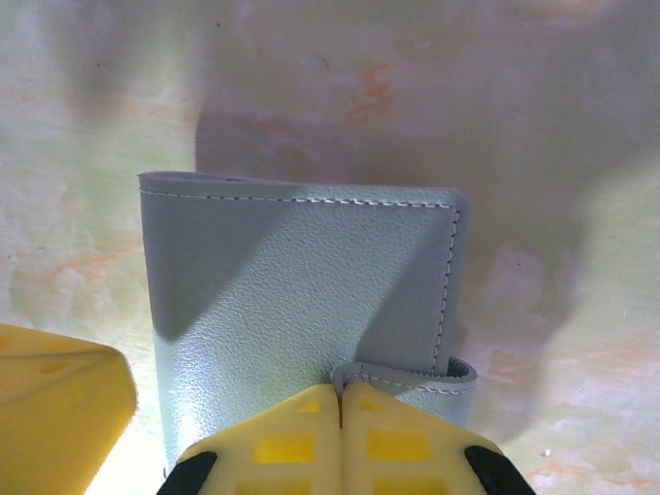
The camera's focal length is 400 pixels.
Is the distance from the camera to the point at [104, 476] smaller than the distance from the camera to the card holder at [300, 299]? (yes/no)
no
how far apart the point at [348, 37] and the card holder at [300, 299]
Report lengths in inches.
2.4 in
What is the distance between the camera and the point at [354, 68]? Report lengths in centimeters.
9.1 cm
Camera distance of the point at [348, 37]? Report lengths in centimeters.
8.9 cm
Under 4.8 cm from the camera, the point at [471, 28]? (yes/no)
no
